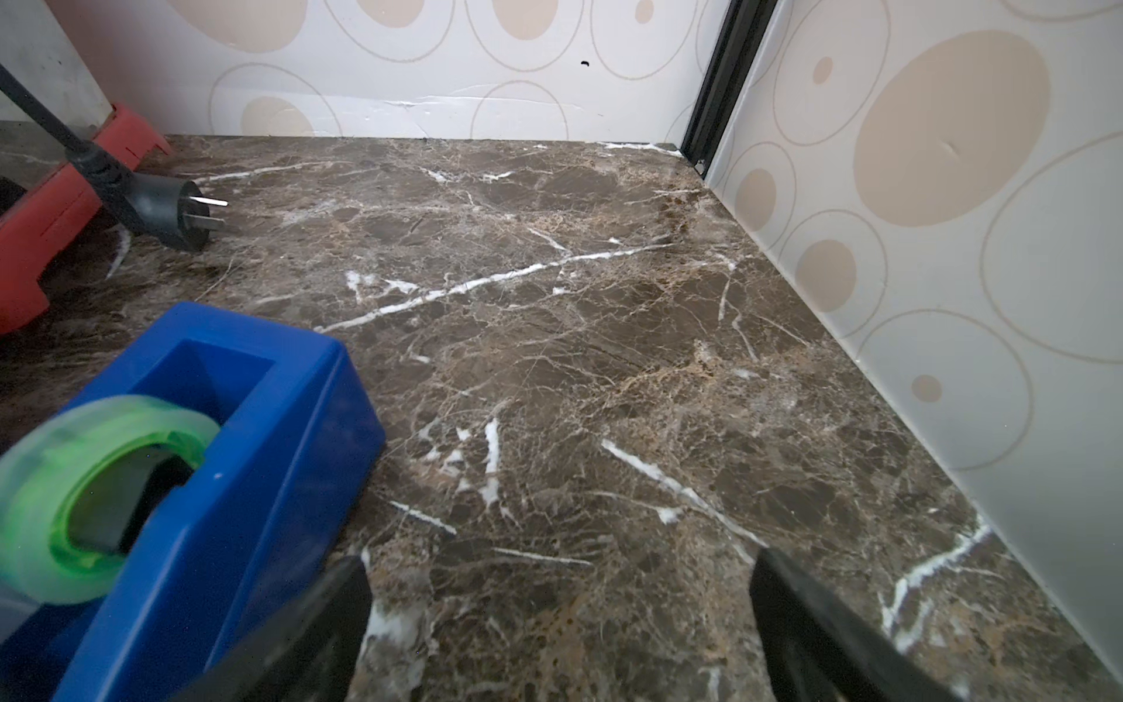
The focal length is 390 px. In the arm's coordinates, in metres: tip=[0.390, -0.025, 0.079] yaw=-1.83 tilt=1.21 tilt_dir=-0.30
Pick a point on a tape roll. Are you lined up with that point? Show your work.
Tape roll: pixel (126, 432)
Going straight down, the gripper lands at: (540, 627)
Gap right in the image ≈ -0.105 m
Gap up in the image ≈ 0.021 m
Image right, in the arm's axes = (cos(yaw), sin(yaw)) = (cos(-1.83), sin(-1.83)) = (-0.256, -0.967)
Image up, in the arm's axes = (-sin(yaw), cos(yaw)) = (0.967, -0.256)
Move = gap right × image right + gap up × image up = -0.105 × (-0.256, -0.967) + 0.021 × (0.967, -0.256) = (0.047, 0.096) m
Goal = tip + move = (0.390, -0.025) + (0.047, 0.096) = (0.437, 0.071) m
Length of the move = √(0.047² + 0.096²) = 0.107 m
Lined up (within 0.02 m)? 0.107 ≥ 0.02, so no
